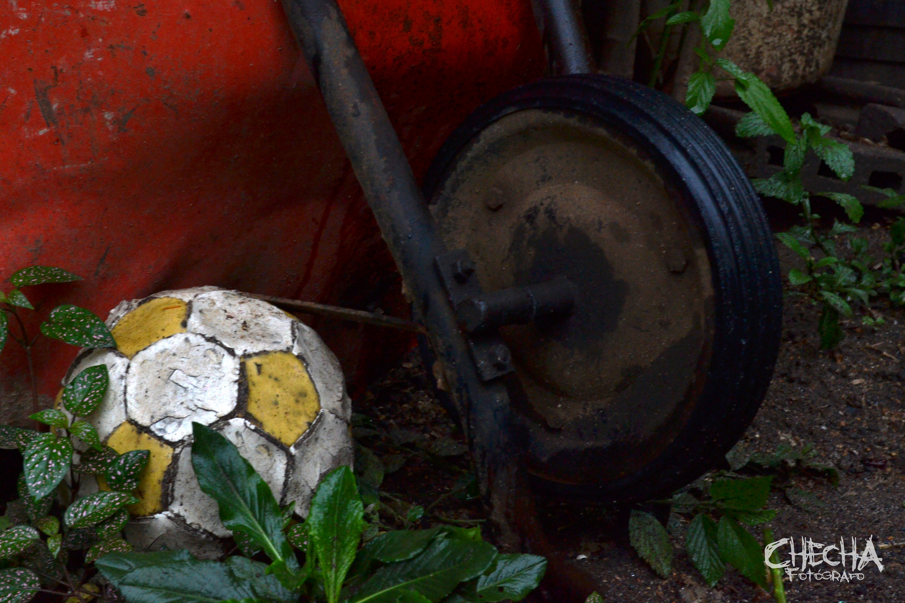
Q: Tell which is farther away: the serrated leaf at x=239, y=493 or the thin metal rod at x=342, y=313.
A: the thin metal rod
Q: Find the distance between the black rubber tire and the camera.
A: 85 centimetres
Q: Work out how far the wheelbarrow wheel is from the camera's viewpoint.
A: 93 centimetres
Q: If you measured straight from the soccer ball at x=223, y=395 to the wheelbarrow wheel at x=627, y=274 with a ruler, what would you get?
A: 34 centimetres
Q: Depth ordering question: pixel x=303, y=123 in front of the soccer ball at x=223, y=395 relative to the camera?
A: no
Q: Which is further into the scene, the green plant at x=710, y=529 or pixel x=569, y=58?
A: pixel x=569, y=58
